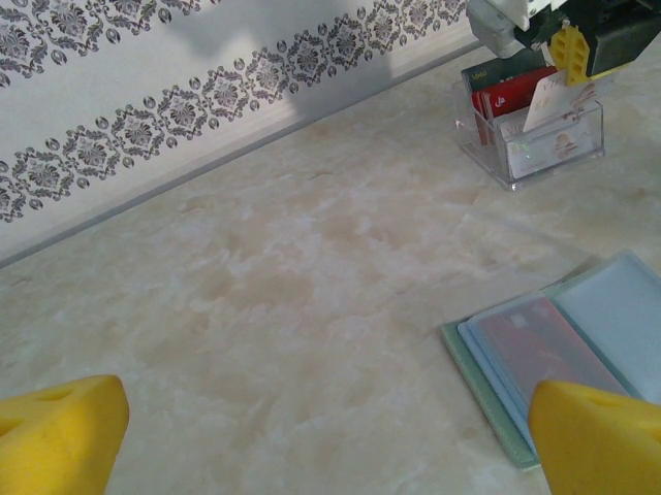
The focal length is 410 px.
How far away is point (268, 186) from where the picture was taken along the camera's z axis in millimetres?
485

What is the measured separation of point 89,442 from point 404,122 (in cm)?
50.2

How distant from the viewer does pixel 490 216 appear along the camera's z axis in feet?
1.231

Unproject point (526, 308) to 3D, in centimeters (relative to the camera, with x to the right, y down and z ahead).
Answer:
(14.5, 4.2, 28.9)

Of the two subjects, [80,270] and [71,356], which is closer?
[71,356]

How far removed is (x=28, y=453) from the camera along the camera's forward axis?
0.065 m

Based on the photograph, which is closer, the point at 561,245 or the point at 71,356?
the point at 561,245

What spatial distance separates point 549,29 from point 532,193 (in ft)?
0.565

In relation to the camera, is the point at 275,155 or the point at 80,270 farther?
the point at 275,155

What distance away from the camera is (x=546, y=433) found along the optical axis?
0.087m

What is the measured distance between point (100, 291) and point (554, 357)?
1.371ft

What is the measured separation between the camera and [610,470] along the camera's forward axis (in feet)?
0.226

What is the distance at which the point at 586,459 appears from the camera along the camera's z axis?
0.246 ft

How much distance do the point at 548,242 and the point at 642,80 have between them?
288 mm

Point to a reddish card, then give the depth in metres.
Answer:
(532, 345), 0.270 metres

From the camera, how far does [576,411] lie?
7.7cm

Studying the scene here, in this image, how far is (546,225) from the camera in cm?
35.4

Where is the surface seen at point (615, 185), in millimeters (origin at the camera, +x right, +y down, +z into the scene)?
(266, -60, 367)
